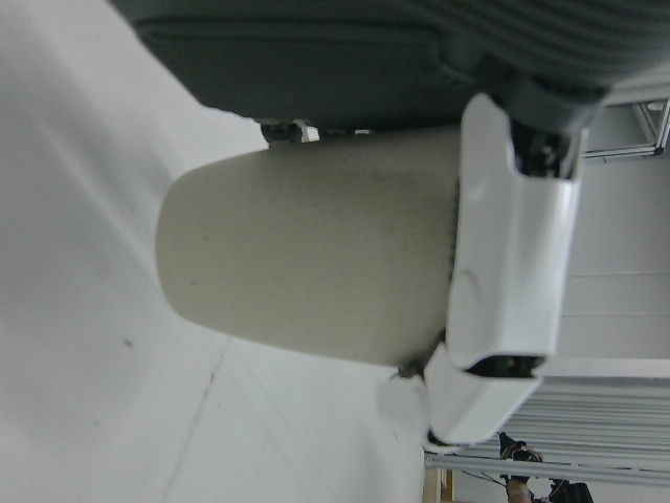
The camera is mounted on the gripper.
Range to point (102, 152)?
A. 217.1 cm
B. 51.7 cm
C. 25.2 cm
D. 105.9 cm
C. 25.2 cm
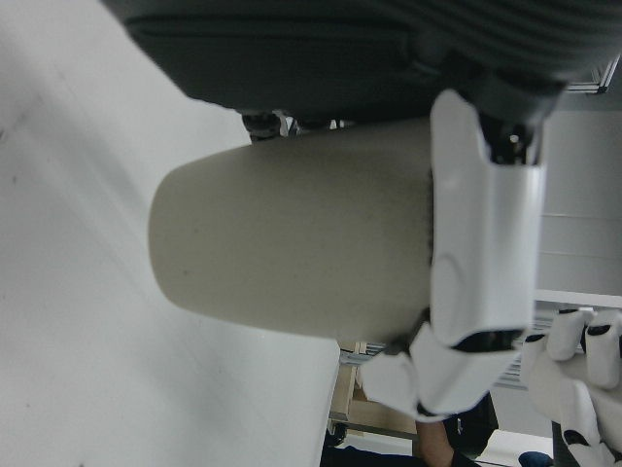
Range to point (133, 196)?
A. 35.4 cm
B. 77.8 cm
A. 35.4 cm
